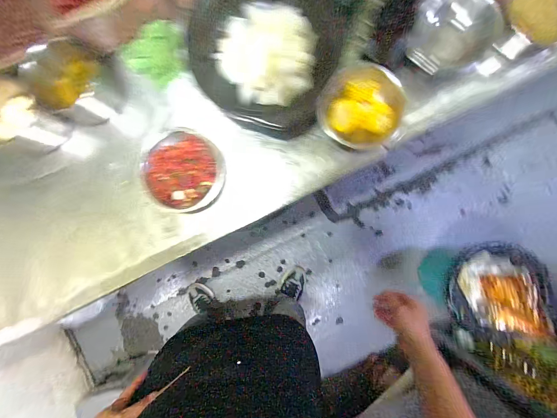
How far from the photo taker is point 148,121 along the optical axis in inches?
22.98

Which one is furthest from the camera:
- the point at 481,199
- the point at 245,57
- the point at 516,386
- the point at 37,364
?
the point at 481,199

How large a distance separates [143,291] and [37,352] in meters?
0.431

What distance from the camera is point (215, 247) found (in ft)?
4.280

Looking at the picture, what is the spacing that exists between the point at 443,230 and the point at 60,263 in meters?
1.463

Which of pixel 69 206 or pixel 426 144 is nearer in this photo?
pixel 69 206

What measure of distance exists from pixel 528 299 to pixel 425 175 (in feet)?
2.053

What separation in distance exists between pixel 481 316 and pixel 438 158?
2.332ft

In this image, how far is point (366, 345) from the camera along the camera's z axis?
1272 mm

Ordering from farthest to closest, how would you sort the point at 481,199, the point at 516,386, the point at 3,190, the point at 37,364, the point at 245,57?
1. the point at 481,199
2. the point at 37,364
3. the point at 516,386
4. the point at 3,190
5. the point at 245,57

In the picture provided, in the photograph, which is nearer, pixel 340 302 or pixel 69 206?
pixel 69 206

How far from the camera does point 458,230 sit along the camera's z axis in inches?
49.66

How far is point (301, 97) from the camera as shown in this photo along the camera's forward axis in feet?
1.714

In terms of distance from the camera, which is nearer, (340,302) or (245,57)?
(245,57)

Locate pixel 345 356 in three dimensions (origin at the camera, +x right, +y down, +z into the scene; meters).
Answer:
(0.328, 0.725, 1.280)

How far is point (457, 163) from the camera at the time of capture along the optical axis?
1.287 m

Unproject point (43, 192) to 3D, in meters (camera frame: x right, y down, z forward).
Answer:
(-0.529, -0.036, 0.582)

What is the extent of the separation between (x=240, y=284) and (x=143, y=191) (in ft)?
2.910

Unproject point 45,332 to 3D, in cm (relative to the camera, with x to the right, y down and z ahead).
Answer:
(-97.6, 52.0, 107.3)

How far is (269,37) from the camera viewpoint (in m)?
0.507

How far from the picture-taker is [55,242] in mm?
589

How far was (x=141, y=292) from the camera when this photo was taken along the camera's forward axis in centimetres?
129.9

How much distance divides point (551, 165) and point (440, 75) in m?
1.280
